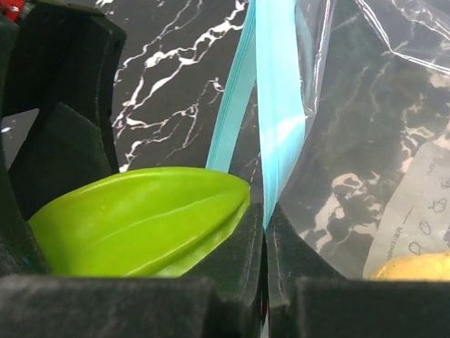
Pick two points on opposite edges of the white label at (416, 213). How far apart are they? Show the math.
Actual size ≈ 4.3 cm
Opposite edges: (389, 201), (447, 228)
Size in pixels = √((447 − 389)² + (228 − 201)²) = 64 px
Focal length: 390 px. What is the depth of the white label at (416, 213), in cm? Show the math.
Depth = focal length × actual size ÷ size in pixels = 390 × 4.3 ÷ 64 = 26.2 cm
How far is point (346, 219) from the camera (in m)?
0.29
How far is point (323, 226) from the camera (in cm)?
29.0
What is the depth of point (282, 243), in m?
0.10
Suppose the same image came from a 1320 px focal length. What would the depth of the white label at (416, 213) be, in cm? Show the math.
Depth = focal length × actual size ÷ size in pixels = 1320 × 4.3 ÷ 64 = 88.7 cm
